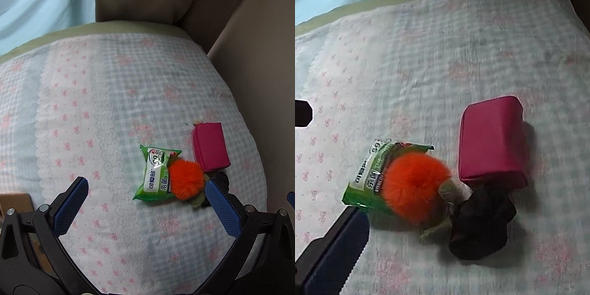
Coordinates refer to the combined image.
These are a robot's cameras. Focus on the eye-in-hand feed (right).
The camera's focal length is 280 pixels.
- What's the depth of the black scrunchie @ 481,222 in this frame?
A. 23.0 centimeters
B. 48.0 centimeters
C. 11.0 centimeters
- A
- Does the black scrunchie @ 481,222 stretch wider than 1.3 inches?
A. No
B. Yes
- B
